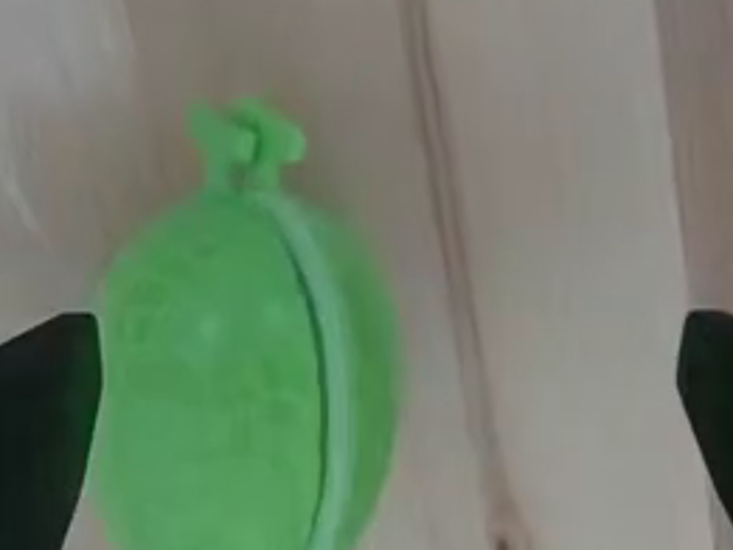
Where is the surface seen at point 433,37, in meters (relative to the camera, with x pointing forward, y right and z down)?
(0.157, 0.012, -0.042)

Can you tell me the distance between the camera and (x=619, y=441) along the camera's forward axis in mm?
184

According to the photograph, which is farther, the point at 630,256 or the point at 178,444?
the point at 630,256

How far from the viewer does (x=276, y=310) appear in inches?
5.05

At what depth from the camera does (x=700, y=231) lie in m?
0.175

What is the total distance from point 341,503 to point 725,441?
5.3 cm

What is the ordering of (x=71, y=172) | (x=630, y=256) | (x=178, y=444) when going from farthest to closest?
(x=630, y=256)
(x=71, y=172)
(x=178, y=444)

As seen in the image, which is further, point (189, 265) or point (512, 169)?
point (512, 169)

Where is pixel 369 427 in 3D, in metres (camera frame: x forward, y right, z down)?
(0.135, 0.000, 0.022)

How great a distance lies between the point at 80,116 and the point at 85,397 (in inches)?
2.60

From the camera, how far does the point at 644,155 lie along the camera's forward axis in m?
0.169

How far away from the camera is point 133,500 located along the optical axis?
130mm

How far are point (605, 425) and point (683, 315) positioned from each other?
0.026m

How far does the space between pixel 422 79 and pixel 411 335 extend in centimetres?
4.7

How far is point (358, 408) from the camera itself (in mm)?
130

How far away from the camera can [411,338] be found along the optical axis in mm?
171

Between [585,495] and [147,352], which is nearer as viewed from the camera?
[147,352]

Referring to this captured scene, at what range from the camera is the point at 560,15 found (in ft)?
0.523

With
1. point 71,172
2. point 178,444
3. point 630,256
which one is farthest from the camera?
point 630,256

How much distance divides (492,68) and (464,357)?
0.054 m

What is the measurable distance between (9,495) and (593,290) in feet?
0.394

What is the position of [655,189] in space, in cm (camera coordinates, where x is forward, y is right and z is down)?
(17.1, 5.3, -1.6)

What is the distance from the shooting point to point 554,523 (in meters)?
0.186
